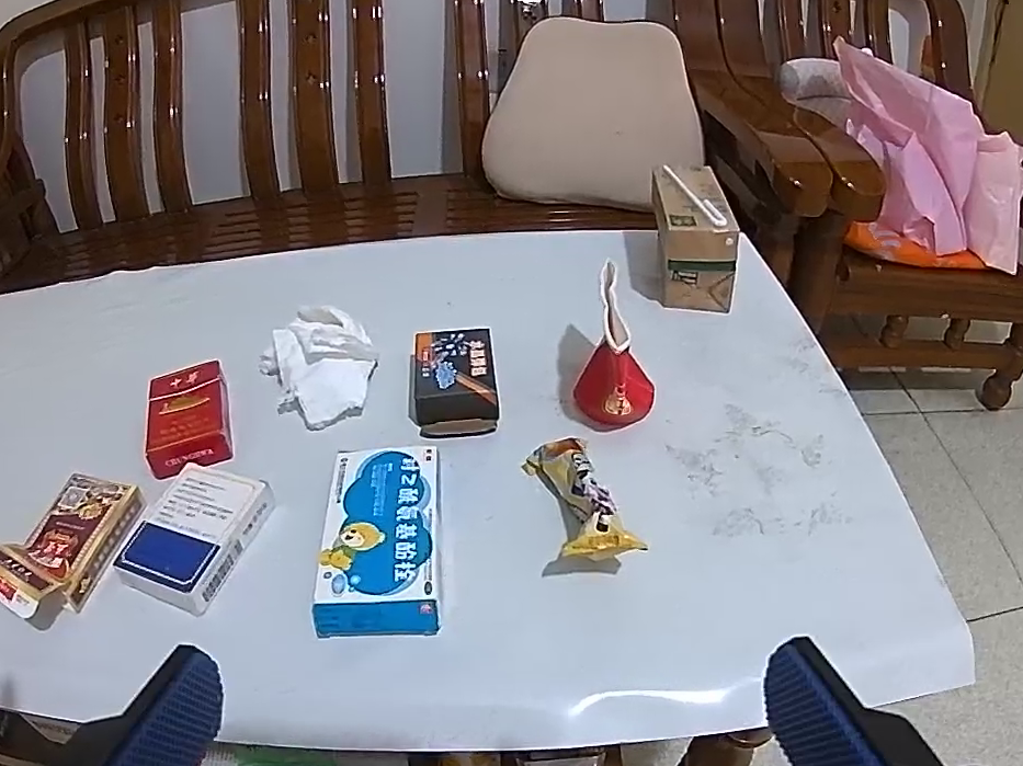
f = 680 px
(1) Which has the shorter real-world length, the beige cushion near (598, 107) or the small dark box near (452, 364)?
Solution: The small dark box.
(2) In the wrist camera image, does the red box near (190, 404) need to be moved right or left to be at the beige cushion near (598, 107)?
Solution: Right.
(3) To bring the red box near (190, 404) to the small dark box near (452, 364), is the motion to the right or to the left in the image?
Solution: Right.
